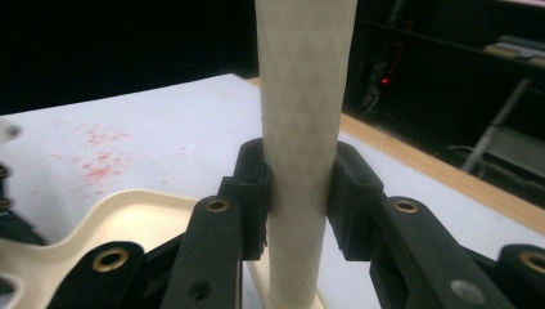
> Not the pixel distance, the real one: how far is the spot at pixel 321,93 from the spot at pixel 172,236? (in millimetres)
around 224 mm
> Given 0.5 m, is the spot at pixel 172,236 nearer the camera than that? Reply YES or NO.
YES
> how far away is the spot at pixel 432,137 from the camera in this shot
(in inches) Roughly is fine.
around 64 in
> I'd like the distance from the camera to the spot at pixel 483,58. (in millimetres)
around 867 mm
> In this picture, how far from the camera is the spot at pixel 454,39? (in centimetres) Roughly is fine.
around 154 cm
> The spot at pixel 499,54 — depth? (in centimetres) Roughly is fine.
around 86 cm
